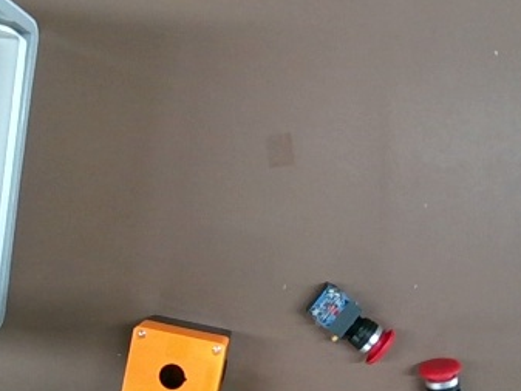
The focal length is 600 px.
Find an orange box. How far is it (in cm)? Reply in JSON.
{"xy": [177, 359], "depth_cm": 49.5}
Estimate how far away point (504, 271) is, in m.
0.550
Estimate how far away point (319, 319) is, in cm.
52.7
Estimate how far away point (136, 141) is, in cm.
54.9
